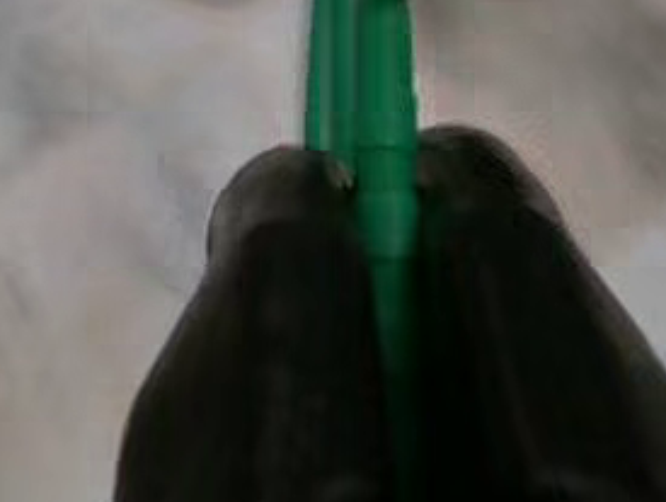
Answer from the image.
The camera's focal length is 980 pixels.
Please tell me the depth of the spot at (393, 241) as seen from the camera.

80 mm

Is the camera more than 370 mm away from the spot at (119, 289)? (Y/N)

Y

Would you say the spot at (362, 272) or the spot at (18, 301) is farther from the camera?

the spot at (18, 301)

Order the spot at (565, 238) and the spot at (25, 200) by distance to the camera: which is closest?

the spot at (565, 238)

